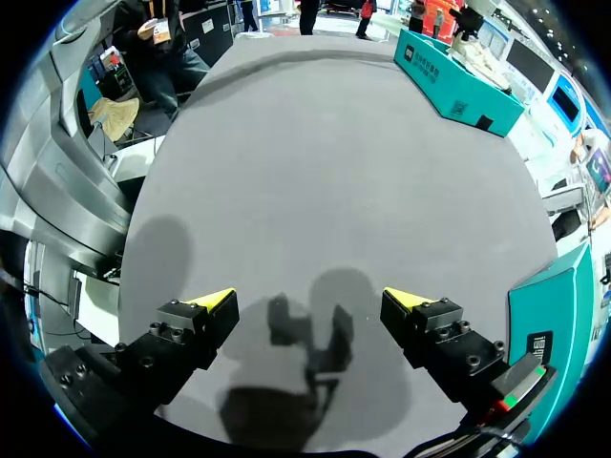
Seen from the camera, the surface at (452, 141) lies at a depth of 12.7 inches.
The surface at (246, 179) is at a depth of 10.7 inches.
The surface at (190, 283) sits 8.2 inches from the camera.
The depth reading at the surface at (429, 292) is 8.1 inches.
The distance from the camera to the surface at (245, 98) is 14.2 inches.
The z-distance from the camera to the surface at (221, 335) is 3.2 inches.
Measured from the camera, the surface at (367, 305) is 8.0 inches away.
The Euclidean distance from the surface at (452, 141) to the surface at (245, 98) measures 17.6 inches.
